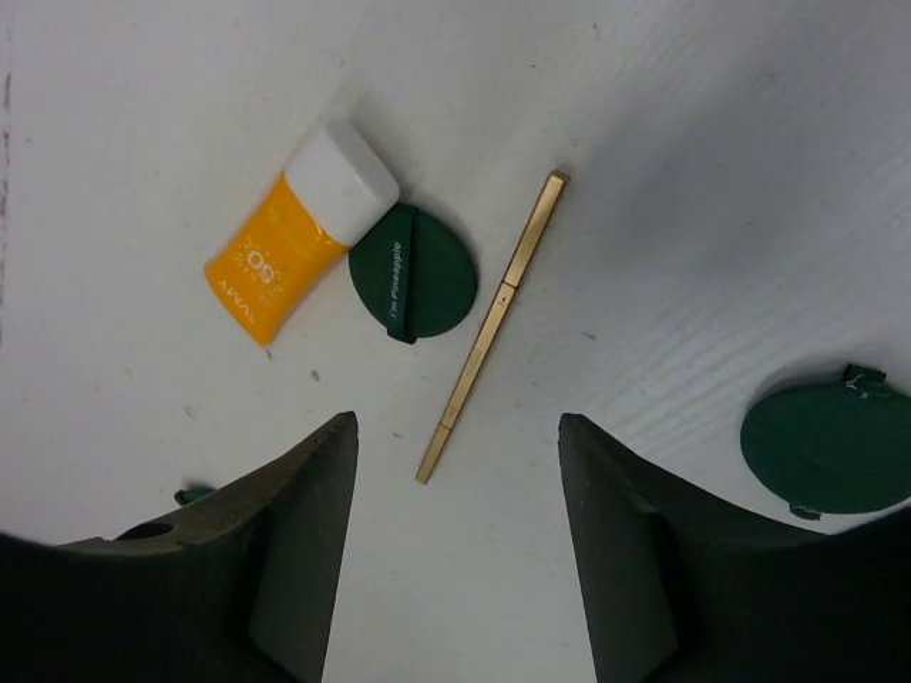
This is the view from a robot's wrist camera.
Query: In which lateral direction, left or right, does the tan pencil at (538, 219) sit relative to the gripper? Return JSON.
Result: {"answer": "right"}
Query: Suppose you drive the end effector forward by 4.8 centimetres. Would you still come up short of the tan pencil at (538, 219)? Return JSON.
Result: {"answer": true}
